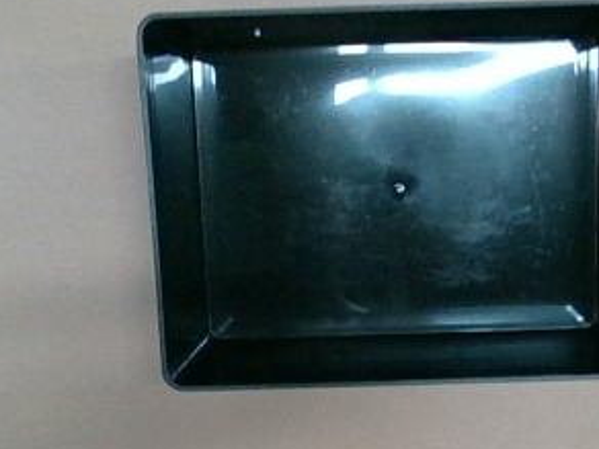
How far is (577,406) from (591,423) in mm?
18

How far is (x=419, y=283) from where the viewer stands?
608mm

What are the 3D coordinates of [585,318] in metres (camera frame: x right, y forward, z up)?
(0.222, 0.593, -0.073)

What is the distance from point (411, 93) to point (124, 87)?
0.217 m

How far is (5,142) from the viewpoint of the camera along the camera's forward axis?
639 millimetres

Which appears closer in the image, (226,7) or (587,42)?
(587,42)

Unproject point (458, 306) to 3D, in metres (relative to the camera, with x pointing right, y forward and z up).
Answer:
(0.124, 0.606, -0.064)

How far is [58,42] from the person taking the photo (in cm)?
62.5

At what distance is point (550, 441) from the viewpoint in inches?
23.98

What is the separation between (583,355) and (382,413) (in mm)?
167

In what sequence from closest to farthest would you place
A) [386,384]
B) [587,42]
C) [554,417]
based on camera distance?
[386,384] < [587,42] < [554,417]

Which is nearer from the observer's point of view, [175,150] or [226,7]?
[175,150]

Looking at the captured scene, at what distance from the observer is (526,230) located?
59.3 cm

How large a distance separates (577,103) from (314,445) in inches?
13.24

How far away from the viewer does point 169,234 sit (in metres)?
0.548

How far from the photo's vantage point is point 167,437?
2.128 feet

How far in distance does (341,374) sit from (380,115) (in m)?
0.195

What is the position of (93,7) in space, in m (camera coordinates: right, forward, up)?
(-0.152, 0.619, 0.161)

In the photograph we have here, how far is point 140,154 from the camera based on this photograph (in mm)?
628

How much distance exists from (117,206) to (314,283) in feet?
0.538

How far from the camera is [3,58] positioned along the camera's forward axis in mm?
632

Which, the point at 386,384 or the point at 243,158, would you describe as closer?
the point at 386,384

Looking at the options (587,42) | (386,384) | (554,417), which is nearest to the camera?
(386,384)
